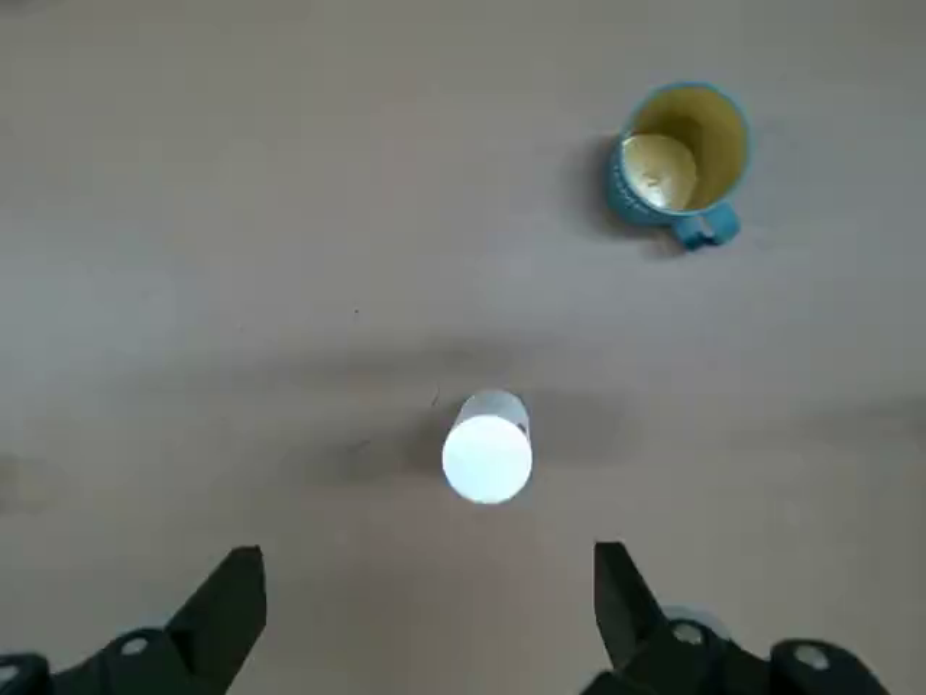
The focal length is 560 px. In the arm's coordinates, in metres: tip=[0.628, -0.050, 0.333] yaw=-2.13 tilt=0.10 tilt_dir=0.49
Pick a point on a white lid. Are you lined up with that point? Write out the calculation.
White lid: pixel (486, 452)
Spot straight below the gripper: (479, 416)
Offset right in the picture ≈ 0.005 m
Offset up in the picture ≈ -0.023 m
Picture right, in the arm's axes = (cos(yaw), sin(yaw)) = (cos(-2.13), sin(-2.13)) = (-0.531, -0.848)
Picture up, in the arm's axes = (-sin(yaw), cos(yaw)) = (0.848, -0.531)
Move = offset right × picture right + offset up × picture up = 0.005 × (-0.531, -0.848) + (-0.023) × (0.848, -0.531) = (-0.022, 0.008) m
Target = tip + move = (0.628, -0.050) + (-0.022, 0.008) = (0.606, -0.042) m
Distance to move = √((-0.022)² + 0.008²) = 0.023 m
Lined up (within 0.02 m)? 0.023 ≥ 0.02, so no
